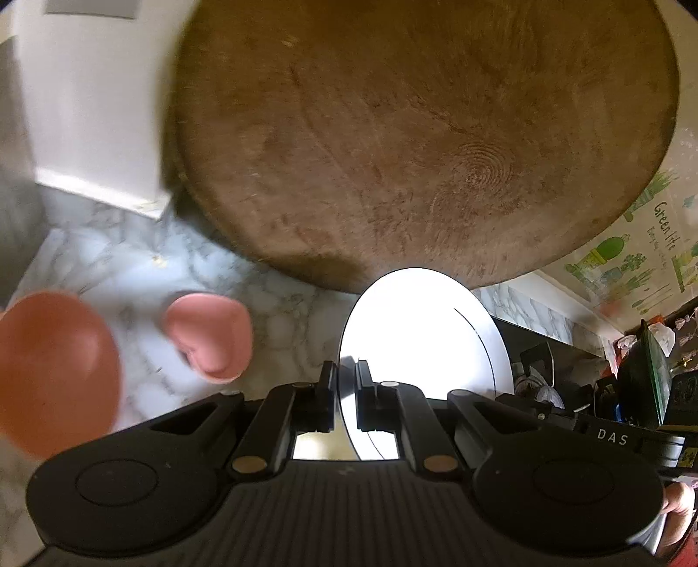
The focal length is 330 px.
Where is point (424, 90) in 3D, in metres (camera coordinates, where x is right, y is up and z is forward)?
(0.041, 0.105, 0.145)

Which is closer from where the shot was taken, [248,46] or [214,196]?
[248,46]

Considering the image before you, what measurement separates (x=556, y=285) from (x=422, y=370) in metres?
0.529

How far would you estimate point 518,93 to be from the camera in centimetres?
14.0

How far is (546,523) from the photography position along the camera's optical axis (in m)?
0.037

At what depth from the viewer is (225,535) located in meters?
0.039

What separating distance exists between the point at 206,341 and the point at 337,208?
14.4cm

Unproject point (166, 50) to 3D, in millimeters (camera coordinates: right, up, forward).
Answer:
(-100, 133, 123)

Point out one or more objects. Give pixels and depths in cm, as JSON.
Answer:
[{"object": "smaller pink bowl", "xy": [209, 340], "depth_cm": 24.2}, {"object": "marble-patterned worktop", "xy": [144, 271], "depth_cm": 25.2}, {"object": "large round wooden chopping board", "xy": [418, 130], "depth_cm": 17.0}, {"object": "white plate", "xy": [418, 331], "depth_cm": 21.1}]

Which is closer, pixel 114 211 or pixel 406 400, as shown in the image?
pixel 406 400

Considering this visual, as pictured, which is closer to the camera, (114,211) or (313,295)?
(114,211)

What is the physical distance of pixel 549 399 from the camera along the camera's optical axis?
392 millimetres

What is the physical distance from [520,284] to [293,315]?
1.495 ft

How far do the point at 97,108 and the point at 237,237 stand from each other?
15.5 centimetres

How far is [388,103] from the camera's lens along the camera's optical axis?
153 millimetres

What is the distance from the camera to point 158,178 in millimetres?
206

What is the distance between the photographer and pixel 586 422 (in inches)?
5.82

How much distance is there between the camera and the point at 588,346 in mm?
684
